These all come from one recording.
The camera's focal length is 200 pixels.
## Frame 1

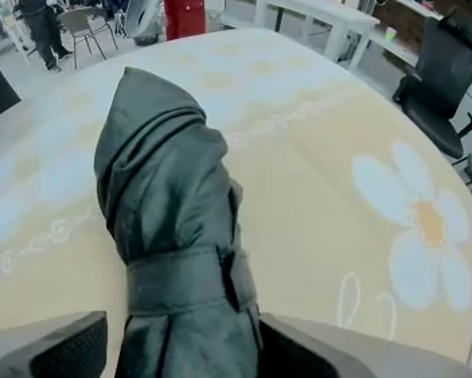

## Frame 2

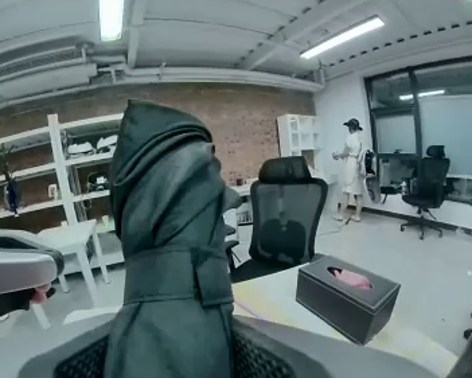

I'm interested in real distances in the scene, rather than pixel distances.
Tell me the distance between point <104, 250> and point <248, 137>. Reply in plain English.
About 122.9 inches, straight-line.
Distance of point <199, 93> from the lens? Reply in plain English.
The camera is 131.6 inches from point <199, 93>.
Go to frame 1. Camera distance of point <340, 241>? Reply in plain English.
The camera is 5.5 inches from point <340, 241>.
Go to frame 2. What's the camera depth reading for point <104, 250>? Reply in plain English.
It's roughly 91.1 inches from the lens.
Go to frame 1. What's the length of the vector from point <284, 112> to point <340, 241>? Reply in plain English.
Around 5.2 inches.
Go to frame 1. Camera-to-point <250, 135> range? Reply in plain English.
That's 7.1 inches.
